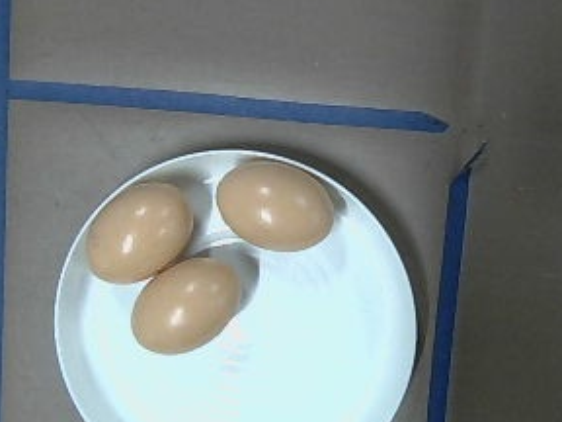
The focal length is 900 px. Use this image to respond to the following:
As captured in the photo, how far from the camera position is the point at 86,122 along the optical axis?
479 millimetres

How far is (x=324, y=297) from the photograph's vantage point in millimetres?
468

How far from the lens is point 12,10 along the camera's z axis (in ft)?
1.562

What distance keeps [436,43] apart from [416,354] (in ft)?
0.528

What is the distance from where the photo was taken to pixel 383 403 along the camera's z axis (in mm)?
466

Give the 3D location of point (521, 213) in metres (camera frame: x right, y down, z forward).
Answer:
(0.123, 0.002, 0.451)

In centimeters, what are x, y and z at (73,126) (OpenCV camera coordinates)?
(-10.5, -4.4, 48.1)

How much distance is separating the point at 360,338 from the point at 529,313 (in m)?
0.089

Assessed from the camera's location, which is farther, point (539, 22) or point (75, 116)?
point (75, 116)

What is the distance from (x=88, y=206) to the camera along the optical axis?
48.6 cm

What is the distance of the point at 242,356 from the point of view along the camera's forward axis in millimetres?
481

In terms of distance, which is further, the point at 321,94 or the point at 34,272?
the point at 34,272

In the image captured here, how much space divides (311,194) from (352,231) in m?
0.037

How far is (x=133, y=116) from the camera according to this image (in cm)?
47.5

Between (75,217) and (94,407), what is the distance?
9.9 cm

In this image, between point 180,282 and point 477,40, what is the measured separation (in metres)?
0.188

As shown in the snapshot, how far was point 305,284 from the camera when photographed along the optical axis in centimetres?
46.9

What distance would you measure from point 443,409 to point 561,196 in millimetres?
129

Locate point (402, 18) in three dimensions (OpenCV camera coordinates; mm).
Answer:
(61, -96, 446)

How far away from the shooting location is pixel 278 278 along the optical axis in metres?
0.471
